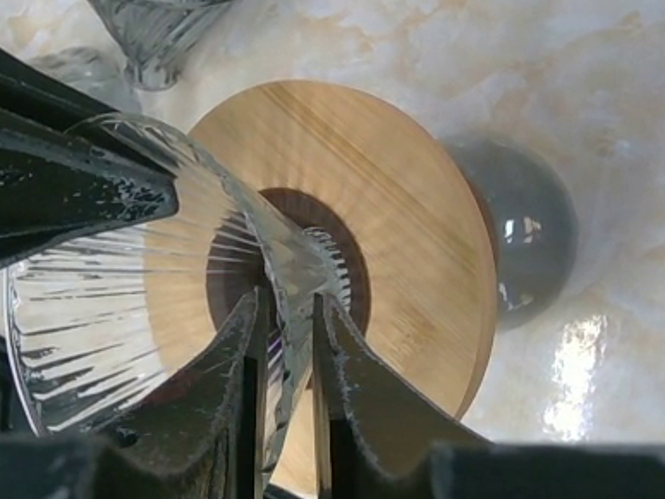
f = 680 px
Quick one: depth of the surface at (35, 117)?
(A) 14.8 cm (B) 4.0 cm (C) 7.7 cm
A
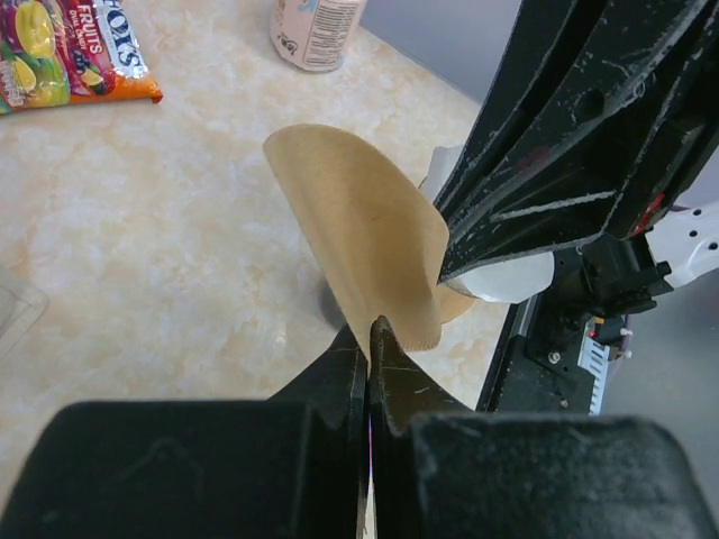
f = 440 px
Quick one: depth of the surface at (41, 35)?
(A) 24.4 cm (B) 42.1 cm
B
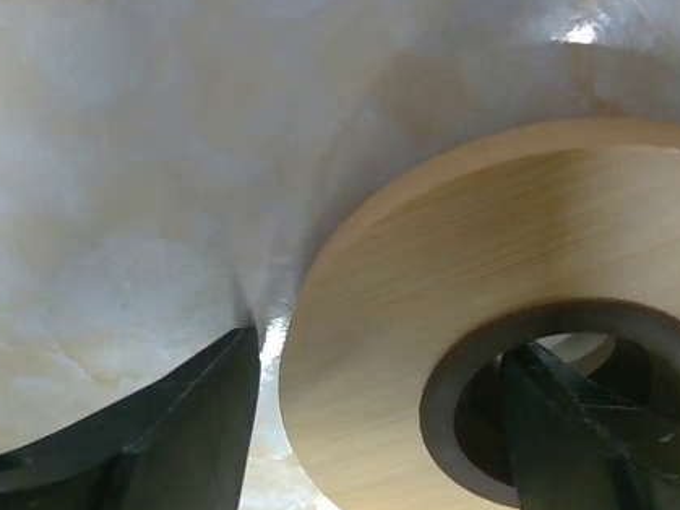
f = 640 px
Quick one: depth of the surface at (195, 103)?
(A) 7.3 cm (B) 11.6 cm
B
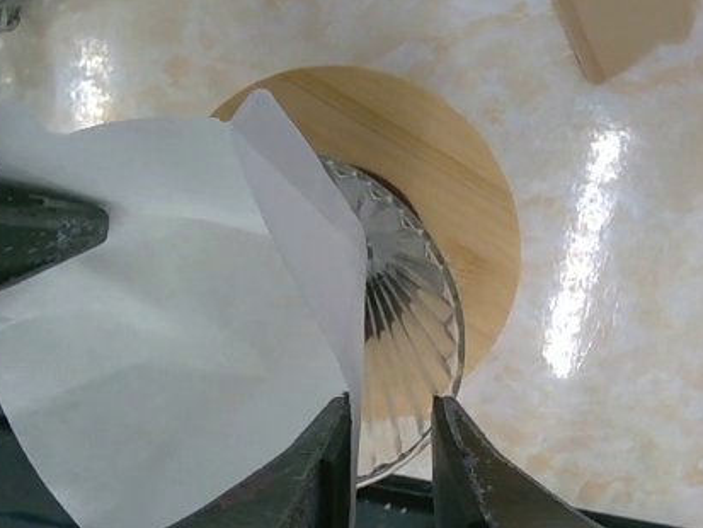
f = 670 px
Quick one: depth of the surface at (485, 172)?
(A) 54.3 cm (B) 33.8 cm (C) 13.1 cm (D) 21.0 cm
D
